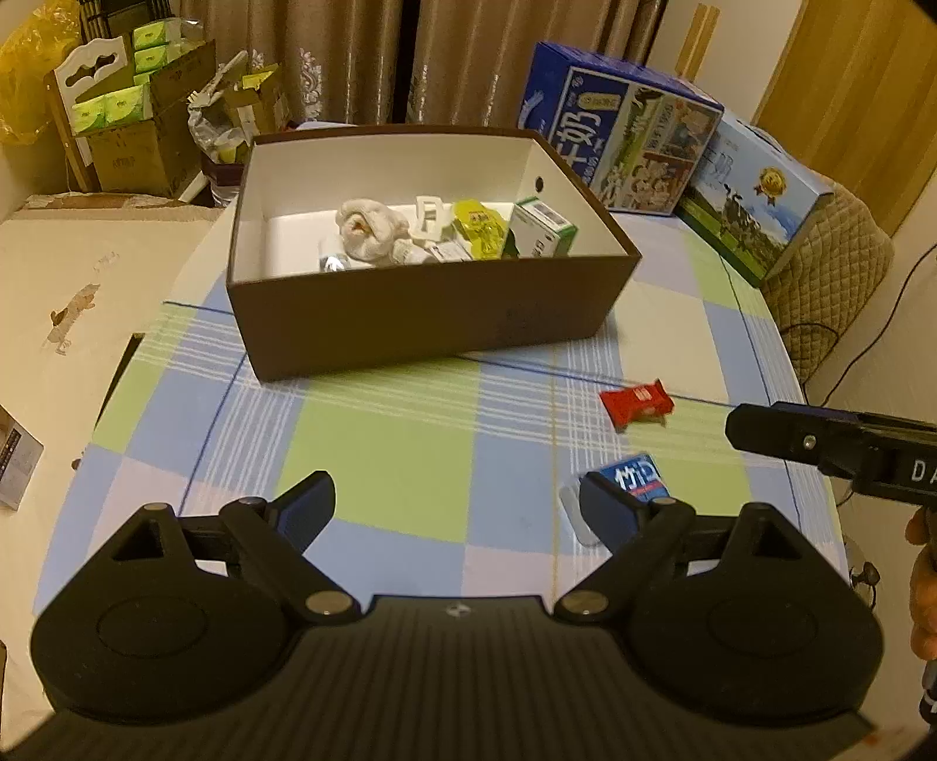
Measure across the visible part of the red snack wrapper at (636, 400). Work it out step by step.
Real span ≈ 3.5 cm
Edge pixels: (633, 386), (641, 422)
Span in the image = √((641 - 633)² + (422 - 386)²) = 37 px
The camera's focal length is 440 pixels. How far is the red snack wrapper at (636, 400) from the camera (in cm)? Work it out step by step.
Distance from the camera = focal length · real span / span in the image = 440 · 3.5 / 37 = 41.6 cm
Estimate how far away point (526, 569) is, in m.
0.30
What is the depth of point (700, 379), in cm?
44.8
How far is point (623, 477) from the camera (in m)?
0.33
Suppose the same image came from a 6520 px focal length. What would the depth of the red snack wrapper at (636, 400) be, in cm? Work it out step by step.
Distance from the camera = focal length · real span / span in the image = 6520 · 3.5 / 37 = 616.8 cm
